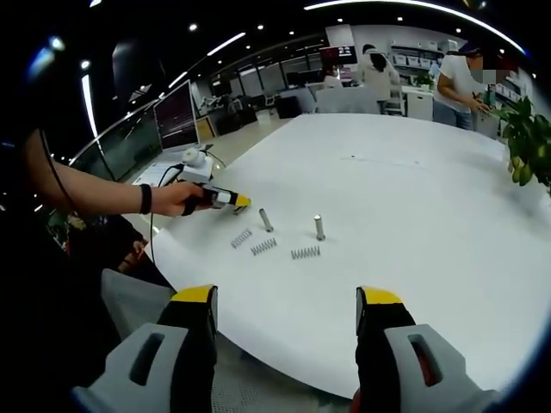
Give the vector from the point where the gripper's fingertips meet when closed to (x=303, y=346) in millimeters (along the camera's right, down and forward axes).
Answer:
(25, 128, 76)

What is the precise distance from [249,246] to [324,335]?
232mm

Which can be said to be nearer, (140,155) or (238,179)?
(238,179)

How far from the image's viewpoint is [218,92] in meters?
4.54

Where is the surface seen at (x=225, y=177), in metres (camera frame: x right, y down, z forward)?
(-0.217, -0.124, 0.659)

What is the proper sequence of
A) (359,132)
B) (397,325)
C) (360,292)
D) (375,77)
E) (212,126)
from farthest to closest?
(212,126) > (375,77) > (359,132) > (360,292) > (397,325)

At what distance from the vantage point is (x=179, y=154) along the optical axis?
0.57 meters

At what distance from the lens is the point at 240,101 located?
453.6cm

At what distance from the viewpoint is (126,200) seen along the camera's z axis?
253mm

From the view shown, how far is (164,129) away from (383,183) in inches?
32.72

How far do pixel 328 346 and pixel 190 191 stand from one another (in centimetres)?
38.1

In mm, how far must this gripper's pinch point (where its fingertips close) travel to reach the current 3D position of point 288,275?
180

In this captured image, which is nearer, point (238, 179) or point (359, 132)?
point (238, 179)

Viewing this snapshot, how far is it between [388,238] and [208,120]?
5.27m

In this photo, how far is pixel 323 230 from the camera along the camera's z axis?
354mm

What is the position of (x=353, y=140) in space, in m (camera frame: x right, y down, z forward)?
(0.277, -0.273, 0.638)

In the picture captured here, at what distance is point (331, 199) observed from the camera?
41.7cm

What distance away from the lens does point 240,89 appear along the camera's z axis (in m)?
4.60

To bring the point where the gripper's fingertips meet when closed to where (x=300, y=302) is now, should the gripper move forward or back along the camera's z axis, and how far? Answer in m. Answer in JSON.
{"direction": "forward", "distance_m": 0.131}

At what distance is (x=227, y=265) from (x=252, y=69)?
5.88m

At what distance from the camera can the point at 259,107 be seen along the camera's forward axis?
4.82 meters

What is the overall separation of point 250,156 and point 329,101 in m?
0.78

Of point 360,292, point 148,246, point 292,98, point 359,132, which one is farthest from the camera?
point 292,98

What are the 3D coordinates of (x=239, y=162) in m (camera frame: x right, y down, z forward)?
(-0.181, -0.205, 0.739)

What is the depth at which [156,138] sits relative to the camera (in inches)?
171.71

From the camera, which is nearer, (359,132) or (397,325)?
(397,325)

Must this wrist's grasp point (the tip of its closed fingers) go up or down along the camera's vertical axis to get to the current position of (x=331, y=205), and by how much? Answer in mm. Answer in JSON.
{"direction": "up", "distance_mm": 74}
